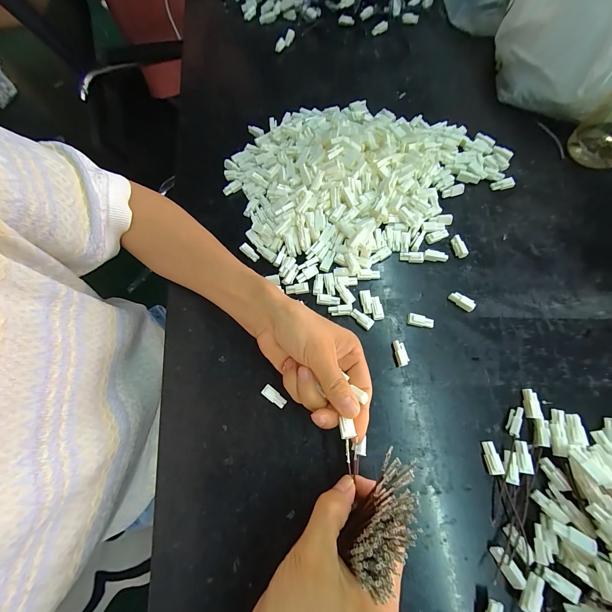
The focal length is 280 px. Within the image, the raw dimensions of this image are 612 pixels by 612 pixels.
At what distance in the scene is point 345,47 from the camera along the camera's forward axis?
1.561 feet

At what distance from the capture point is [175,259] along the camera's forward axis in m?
0.28

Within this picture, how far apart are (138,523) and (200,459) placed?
0.860ft

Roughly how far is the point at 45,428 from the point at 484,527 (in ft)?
1.14

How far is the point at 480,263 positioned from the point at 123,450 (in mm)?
410

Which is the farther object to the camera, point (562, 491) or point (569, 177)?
point (569, 177)

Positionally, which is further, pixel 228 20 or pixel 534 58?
pixel 228 20

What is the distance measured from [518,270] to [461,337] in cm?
10.5

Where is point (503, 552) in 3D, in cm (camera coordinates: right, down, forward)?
(15.4, 19.2, 21.5)

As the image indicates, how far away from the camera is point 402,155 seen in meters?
0.35

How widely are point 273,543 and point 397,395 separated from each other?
0.16 m

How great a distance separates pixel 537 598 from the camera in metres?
0.20

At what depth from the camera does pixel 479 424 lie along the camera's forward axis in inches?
9.90

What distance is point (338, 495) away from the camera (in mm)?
187

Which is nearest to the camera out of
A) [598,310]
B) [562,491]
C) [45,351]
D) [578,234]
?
[45,351]

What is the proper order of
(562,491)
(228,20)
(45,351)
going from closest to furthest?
(45,351)
(562,491)
(228,20)

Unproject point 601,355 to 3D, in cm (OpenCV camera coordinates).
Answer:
(28.7, 4.8, 26.9)

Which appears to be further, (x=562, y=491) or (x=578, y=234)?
(x=578, y=234)

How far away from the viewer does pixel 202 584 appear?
224 millimetres

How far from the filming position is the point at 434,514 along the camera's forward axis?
9.11 inches

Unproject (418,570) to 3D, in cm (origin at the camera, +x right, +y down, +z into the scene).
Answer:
(9.0, 21.0, 22.0)

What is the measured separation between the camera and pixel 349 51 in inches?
18.29

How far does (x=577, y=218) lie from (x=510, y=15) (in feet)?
0.99
